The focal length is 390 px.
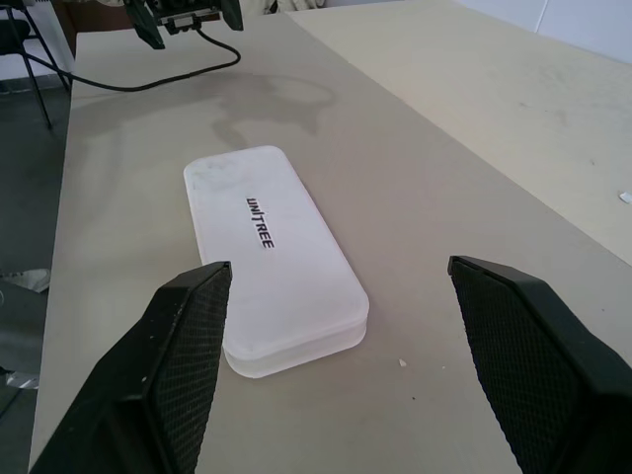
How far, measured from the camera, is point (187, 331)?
0.070 m

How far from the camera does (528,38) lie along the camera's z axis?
0.674 m

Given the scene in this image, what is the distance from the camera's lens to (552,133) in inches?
16.80

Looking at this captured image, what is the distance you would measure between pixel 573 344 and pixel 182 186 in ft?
1.097

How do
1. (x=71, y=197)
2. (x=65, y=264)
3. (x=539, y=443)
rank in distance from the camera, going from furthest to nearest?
(x=71, y=197)
(x=65, y=264)
(x=539, y=443)

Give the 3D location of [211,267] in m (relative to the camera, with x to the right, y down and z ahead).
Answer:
(-0.025, 0.008, 0.099)

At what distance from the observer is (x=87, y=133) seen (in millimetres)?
418

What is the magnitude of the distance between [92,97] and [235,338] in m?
0.418

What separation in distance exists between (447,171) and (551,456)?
1.091 feet

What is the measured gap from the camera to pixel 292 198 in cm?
30.1

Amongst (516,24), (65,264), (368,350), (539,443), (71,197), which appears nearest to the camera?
(539,443)

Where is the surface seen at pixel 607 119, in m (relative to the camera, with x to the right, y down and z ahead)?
(0.345, -0.135, 0.449)

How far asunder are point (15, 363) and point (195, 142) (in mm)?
326

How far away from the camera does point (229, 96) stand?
1.565 ft

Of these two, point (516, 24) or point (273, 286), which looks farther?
point (516, 24)

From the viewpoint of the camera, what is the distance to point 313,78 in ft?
1.704

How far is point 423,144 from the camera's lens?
0.402m

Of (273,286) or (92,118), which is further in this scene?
(92,118)

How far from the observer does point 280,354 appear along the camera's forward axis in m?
0.208

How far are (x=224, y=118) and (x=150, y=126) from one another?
0.081 m

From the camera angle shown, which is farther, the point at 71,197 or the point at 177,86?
the point at 177,86

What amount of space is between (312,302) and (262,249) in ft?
0.189

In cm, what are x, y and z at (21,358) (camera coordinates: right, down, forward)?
(-33.0, 14.0, 43.9)
